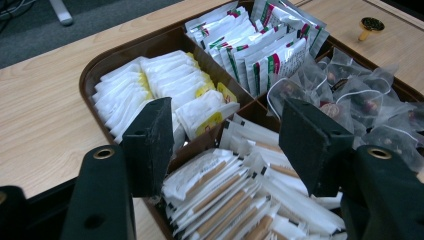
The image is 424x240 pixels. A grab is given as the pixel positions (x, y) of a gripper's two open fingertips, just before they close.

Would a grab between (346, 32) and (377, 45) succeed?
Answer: Yes

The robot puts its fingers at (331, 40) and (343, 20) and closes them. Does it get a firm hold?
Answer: No

